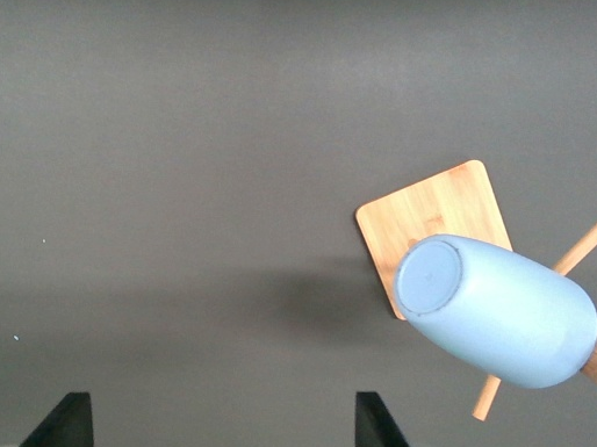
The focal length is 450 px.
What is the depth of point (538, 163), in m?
0.52
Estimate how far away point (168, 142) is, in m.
0.55
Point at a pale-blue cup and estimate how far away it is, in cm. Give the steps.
Location: (505, 314)
Opposite edges: (401, 262), (589, 356)
Span in pixels = sqrt((589 - 401)^2 + (356 - 262)^2) = 210 px
Actual span: about 11.9 cm
Distance = focal length * actual span / span in pixels = 450 * 11.9 / 210 = 25.5 cm
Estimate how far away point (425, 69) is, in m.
0.51
